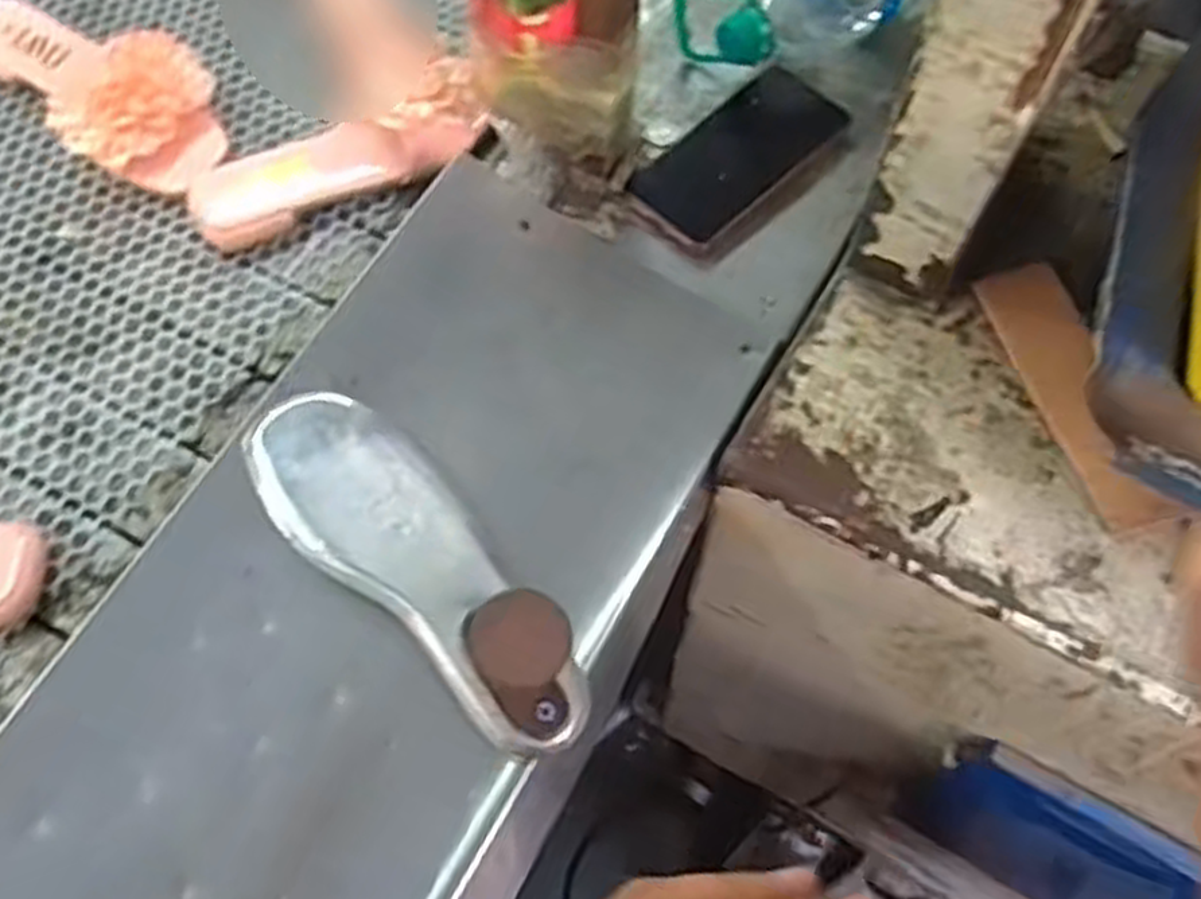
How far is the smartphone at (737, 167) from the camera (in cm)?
72.3
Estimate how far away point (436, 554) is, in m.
0.497
